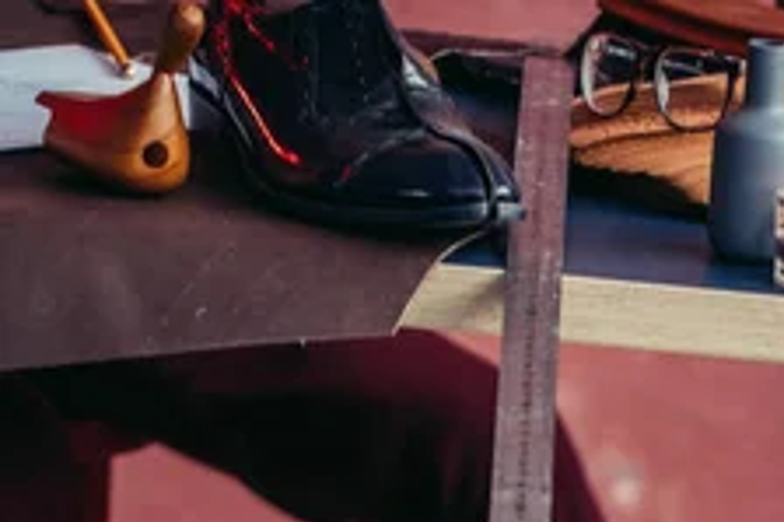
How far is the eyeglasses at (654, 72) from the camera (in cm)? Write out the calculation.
Endpoints: (576, 75), (738, 84)
Physical span ≈ 9.8 cm
Span in pixels = sqrt((738 - 576)^2 + (84 - 75)^2) = 162 px
Focal length ≈ 5900 px
Distance = focal length * physical span / span in pixels = 5900 * 9.8 / 162 = 356.9 cm
